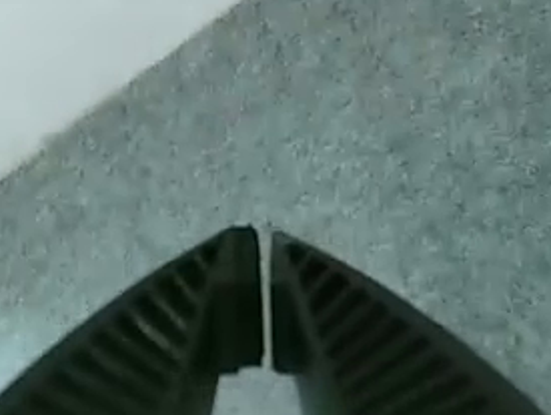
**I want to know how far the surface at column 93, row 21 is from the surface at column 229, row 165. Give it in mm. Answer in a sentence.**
As the crow flies, the surface at column 93, row 21 to the surface at column 229, row 165 is 117 millimetres.

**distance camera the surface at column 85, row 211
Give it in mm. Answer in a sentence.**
The estimated depth of the surface at column 85, row 211 from the camera is 443 millimetres.

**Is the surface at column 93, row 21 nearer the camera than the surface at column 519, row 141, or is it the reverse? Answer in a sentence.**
Looking at the surface at column 93, row 21 and the surface at column 519, row 141, what sits nearer the lens is the surface at column 519, row 141.

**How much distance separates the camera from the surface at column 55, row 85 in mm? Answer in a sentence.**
In camera coordinates, the surface at column 55, row 85 has a depth of 488 millimetres.

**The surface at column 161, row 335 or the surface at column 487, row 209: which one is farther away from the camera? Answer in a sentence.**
Comparing how far the surface at column 161, row 335 and the surface at column 487, row 209 are from the camera, the farther is the surface at column 487, row 209.

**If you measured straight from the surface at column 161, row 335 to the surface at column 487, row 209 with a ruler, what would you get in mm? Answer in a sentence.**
As the crow flies, the surface at column 161, row 335 to the surface at column 487, row 209 is 239 millimetres.

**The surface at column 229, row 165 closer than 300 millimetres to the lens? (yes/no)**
No.

